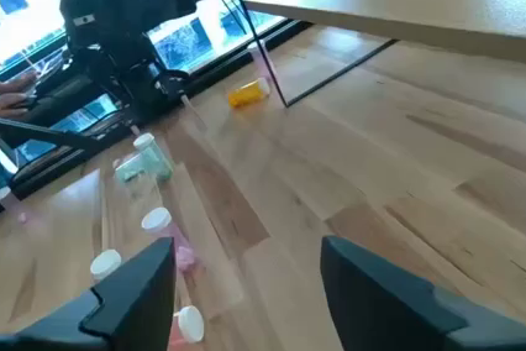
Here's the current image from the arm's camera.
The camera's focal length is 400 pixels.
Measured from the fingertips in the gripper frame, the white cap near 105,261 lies 10.5 cm to the left, 12.5 cm down and 19.7 cm forward.
